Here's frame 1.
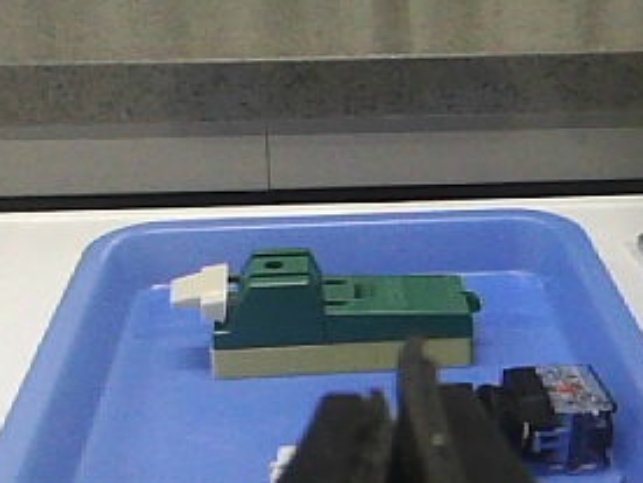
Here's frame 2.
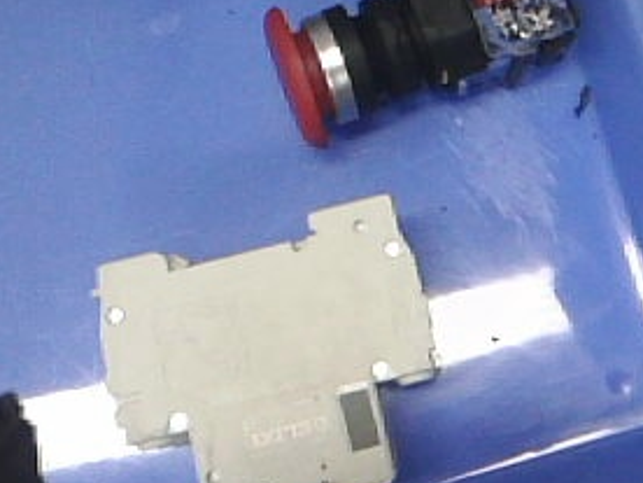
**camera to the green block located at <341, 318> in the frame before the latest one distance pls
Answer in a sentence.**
From the lens, the green block located at <341, 318> in the frame before the latest one is about 52.1 centimetres away.

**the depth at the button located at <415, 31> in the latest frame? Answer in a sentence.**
Measured from the camera, the button located at <415, 31> in the latest frame is 28.9 centimetres away.

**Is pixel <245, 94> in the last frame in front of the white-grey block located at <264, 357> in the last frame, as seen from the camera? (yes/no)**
No

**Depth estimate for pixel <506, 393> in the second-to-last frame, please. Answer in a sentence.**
Pixel <506, 393> in the second-to-last frame has a depth from the camera of 45.6 centimetres.

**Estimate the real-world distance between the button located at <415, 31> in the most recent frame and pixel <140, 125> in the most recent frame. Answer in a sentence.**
The direct distance between the button located at <415, 31> in the most recent frame and pixel <140, 125> in the most recent frame works out to 8.4 centimetres.

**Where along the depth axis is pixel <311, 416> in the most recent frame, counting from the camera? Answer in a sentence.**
The distance between the lens and pixel <311, 416> in the most recent frame is 26.9 centimetres.

